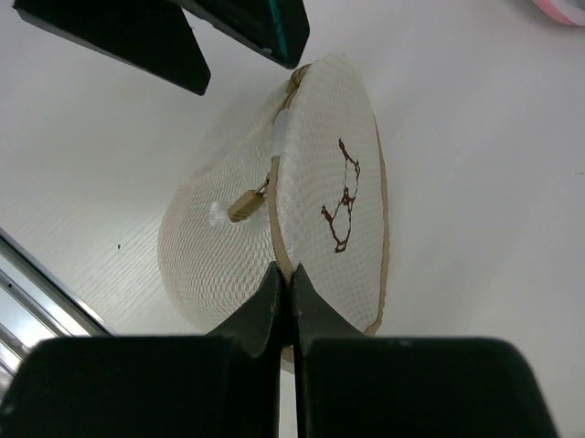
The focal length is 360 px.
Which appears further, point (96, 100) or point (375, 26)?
point (375, 26)

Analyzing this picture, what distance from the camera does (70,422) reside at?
0.097ft

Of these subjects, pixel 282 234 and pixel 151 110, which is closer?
pixel 282 234

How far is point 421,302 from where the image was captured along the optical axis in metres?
0.332

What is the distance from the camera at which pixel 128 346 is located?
3.4 cm

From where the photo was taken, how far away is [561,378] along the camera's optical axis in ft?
1.093

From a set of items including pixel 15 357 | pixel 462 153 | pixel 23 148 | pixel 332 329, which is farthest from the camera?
pixel 462 153

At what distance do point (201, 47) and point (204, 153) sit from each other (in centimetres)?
11.2

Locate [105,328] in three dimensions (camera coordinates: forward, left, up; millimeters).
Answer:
(300, 157, -92)

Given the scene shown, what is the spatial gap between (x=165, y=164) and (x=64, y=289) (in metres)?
0.138

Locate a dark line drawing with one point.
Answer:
[345,197]

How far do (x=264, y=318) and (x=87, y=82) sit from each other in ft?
1.140

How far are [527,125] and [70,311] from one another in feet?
1.582

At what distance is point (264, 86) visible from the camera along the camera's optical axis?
1.165ft

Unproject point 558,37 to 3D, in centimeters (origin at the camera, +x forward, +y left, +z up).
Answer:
(40.5, -30.7, 20.9)

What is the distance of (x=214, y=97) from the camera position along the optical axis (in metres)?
0.347

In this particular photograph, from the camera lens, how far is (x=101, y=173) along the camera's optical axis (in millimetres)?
322

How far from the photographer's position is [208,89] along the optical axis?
348 millimetres
